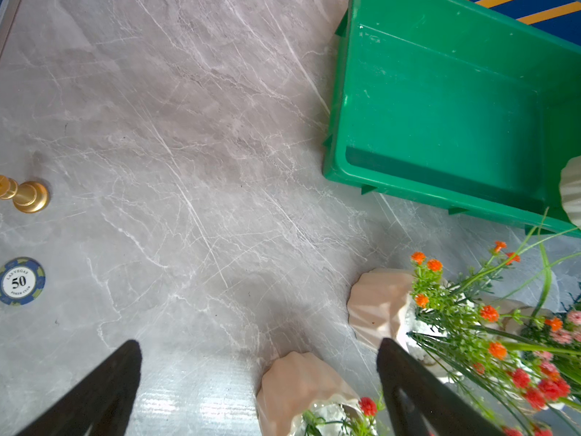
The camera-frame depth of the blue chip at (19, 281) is 20 cm.
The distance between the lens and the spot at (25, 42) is 22 cm.
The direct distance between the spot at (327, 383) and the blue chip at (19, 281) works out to 29 cm.
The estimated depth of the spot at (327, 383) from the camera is 22 cm.
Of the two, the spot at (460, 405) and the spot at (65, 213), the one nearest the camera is the spot at (460, 405).
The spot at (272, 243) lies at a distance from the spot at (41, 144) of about 26 cm.
